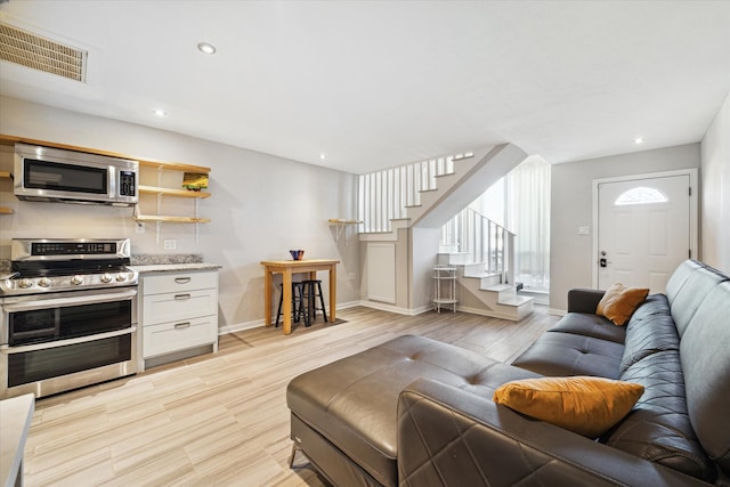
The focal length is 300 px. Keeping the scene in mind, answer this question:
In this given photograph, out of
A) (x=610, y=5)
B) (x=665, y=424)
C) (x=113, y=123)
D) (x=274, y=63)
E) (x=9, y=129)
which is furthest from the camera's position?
(x=113, y=123)

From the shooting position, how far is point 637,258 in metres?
4.00

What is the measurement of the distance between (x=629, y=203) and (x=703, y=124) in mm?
1182

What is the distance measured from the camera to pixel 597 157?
4281 millimetres

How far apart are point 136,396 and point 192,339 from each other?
0.71m

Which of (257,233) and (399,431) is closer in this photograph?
(399,431)

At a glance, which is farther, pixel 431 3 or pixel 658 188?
pixel 658 188

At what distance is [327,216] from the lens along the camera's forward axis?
4988mm

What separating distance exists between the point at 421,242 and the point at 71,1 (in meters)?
4.35

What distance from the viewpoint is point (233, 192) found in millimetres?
3852

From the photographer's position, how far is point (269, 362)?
2861mm

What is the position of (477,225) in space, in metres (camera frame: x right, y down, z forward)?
(2.14, -0.35, 5.70)

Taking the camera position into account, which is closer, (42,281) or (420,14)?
(420,14)

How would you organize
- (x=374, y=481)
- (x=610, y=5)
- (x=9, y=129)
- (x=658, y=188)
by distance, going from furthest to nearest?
(x=658, y=188) > (x=9, y=129) > (x=610, y=5) > (x=374, y=481)

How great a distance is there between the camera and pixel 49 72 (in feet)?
7.13

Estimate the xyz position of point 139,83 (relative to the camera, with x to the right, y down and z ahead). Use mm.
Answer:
(-1787, -1267, 2369)

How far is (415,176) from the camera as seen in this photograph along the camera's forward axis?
527 cm

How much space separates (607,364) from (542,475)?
1384 millimetres

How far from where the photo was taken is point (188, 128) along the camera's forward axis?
3.27 meters

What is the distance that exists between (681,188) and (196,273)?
5.72 m

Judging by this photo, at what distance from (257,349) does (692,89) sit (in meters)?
4.54

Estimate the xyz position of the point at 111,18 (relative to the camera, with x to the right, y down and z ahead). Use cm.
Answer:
(-144, -127, 169)

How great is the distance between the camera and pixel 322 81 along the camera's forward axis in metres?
2.34
